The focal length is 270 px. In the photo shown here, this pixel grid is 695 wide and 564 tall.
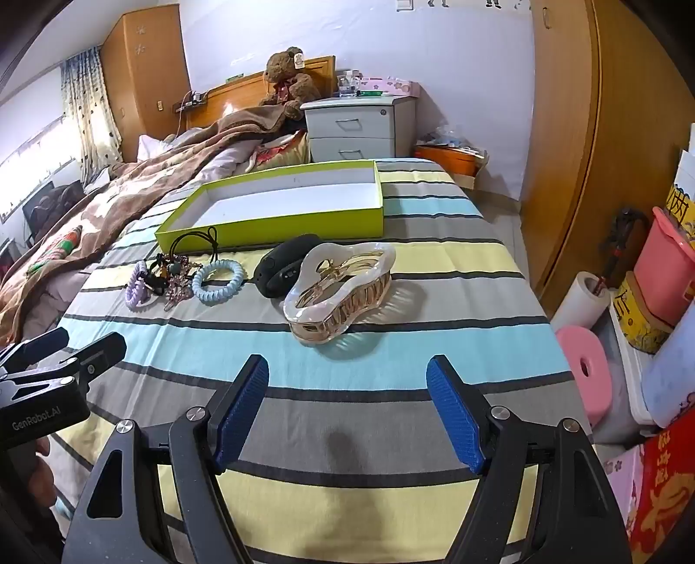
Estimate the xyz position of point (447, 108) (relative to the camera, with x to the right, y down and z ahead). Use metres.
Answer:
(0.524, -0.941, 1.067)

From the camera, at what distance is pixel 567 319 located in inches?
22.59

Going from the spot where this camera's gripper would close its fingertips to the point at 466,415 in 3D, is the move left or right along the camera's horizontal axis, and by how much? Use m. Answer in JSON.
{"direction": "right", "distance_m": 0.038}

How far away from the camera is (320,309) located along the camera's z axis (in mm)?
161

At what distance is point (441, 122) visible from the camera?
1.128 metres

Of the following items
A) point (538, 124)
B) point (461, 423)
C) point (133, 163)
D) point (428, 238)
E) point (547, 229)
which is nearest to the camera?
point (461, 423)

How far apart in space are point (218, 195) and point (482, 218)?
38.8 centimetres

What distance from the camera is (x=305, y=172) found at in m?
0.360

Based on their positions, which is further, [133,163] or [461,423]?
[133,163]

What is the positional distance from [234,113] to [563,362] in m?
1.462

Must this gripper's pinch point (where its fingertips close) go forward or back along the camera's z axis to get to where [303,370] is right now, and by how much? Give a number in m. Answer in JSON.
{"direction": "forward", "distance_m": 0.036}

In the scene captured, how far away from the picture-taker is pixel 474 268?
217mm

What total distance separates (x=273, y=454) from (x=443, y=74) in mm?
1534

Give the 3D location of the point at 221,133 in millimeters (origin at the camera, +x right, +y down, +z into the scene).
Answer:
(-562, -713, 961)

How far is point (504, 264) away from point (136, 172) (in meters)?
1.820

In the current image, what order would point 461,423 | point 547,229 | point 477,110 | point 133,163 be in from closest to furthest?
point 461,423
point 547,229
point 477,110
point 133,163

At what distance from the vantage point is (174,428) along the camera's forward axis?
6.2 centimetres

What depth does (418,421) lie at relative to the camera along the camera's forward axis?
0.134 m

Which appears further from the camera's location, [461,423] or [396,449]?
[396,449]

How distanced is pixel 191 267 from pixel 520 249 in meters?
1.236

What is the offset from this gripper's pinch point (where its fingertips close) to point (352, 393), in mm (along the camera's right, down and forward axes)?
(3, 24, 22)

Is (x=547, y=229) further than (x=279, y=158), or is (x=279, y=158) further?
(x=279, y=158)

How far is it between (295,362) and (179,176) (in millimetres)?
994

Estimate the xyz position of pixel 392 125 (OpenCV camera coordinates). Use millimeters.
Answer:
(182, -642, 878)

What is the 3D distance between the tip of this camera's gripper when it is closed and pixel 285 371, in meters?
0.057

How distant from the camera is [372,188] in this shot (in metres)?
0.348

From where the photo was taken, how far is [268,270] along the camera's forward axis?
17.9cm
